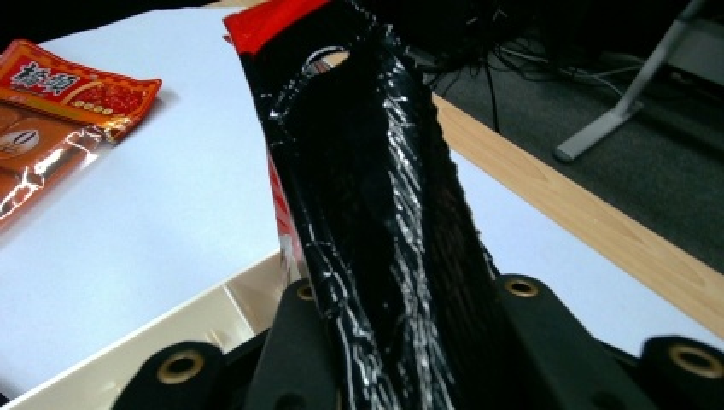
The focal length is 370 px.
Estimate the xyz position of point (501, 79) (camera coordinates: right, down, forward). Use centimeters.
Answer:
(60.9, -54.7, 161.2)

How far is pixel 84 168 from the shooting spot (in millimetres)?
331

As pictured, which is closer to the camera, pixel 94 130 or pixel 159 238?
pixel 159 238

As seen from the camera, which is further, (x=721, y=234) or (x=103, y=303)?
(x=721, y=234)

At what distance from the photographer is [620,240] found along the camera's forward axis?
1.038 ft

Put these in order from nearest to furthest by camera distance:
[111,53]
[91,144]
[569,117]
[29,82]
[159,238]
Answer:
[159,238], [91,144], [29,82], [111,53], [569,117]

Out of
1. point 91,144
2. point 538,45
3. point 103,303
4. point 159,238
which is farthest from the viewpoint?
point 538,45

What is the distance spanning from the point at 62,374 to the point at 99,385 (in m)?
0.021

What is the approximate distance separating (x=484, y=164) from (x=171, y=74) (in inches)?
14.21

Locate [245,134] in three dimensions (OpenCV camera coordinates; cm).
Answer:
(-11.4, -6.9, 36.4)

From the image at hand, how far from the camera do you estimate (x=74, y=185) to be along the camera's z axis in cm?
31.9

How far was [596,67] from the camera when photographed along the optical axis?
1.657 meters

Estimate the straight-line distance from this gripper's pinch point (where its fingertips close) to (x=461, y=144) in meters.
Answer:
0.294

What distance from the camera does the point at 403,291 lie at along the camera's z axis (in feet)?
0.197

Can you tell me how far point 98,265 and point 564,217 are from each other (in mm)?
379

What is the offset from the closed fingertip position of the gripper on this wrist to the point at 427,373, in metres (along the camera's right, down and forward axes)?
(0.001, 0.019, -0.056)

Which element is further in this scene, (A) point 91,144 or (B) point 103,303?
(A) point 91,144

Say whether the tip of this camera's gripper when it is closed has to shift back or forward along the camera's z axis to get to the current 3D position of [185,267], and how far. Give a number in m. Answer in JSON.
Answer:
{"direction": "forward", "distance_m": 0.160}

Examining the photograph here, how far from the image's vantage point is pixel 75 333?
0.241 metres

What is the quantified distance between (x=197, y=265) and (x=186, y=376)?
0.771 feet

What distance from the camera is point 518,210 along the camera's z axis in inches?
12.39

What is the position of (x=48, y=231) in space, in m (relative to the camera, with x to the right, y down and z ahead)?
(-0.246, 0.021, 0.289)

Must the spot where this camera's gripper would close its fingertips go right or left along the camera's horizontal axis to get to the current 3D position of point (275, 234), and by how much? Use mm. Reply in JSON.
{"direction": "left", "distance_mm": 76}

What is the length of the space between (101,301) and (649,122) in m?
1.824

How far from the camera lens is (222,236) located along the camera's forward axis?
0.290 metres

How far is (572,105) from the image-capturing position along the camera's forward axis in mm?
1516

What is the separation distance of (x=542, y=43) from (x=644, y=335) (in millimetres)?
1892
